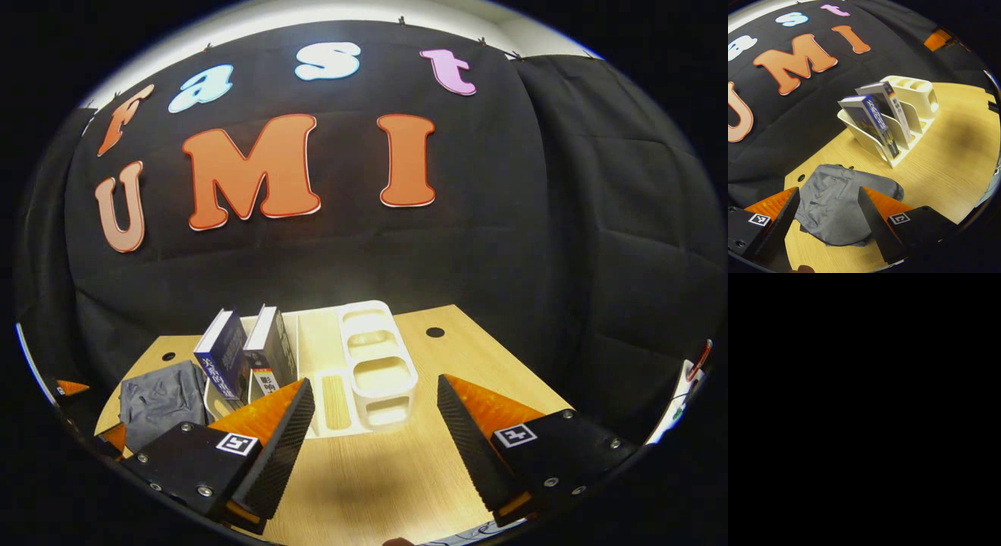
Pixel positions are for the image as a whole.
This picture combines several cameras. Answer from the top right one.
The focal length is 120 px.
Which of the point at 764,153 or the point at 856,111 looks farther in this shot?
the point at 764,153

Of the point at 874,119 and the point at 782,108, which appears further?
the point at 782,108

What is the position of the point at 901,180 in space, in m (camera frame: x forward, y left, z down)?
(0.331, -0.117, 0.142)

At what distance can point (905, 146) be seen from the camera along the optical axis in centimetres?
41.2

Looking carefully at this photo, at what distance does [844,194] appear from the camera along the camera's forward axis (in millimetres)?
343

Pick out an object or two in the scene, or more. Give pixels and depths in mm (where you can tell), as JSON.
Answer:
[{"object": "white bookshelf", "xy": [910, 114], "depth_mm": 409}, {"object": "wooden table", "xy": [948, 159]}]

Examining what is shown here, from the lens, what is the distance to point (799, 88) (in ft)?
1.597

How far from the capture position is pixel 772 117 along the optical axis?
46.8cm

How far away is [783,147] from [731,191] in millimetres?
603

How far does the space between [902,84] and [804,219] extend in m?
0.743

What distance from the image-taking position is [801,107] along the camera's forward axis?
539mm

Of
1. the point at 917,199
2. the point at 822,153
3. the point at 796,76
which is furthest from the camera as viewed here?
the point at 822,153

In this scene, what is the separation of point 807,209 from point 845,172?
209 millimetres

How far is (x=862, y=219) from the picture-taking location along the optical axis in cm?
25.3

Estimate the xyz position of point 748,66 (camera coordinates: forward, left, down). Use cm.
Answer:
(26.9, 48.8, -39.5)

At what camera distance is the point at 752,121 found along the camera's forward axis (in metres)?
0.402

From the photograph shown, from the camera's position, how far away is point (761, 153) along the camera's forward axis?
1.599 feet

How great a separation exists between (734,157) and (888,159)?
800 millimetres
